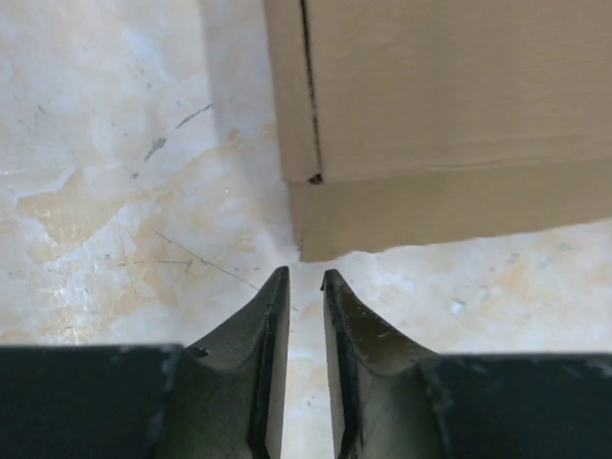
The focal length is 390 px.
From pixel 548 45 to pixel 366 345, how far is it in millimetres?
130

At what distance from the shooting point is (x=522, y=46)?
0.136 metres

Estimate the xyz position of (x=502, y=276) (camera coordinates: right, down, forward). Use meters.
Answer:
(0.112, 0.027, 0.221)

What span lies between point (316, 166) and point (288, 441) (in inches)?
6.11

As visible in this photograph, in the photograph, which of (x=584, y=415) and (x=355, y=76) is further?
(x=355, y=76)

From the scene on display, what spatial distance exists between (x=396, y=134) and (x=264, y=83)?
0.079 meters

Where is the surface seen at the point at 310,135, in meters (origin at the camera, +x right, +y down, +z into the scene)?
(0.001, -0.031, 0.128)

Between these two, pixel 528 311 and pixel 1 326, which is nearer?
pixel 1 326

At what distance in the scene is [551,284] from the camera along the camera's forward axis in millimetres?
229

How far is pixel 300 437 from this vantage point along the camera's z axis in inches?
8.19

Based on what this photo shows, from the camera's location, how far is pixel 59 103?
16.6 centimetres

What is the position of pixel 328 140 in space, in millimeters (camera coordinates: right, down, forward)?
(7, -29, 128)

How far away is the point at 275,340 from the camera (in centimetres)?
8.9

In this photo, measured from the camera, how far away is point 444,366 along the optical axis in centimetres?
3.3

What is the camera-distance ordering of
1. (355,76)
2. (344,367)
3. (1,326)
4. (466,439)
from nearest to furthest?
(466,439)
(344,367)
(355,76)
(1,326)

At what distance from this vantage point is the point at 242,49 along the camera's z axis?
0.585 feet

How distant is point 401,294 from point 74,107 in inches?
7.05

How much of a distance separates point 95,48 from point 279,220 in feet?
0.359

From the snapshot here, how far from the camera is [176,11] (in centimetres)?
17.1

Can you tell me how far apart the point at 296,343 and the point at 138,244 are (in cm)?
9.1

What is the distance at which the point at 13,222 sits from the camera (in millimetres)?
168

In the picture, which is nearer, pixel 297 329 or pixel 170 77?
pixel 170 77

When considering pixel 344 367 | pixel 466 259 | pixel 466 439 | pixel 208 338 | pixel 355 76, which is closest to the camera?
pixel 466 439
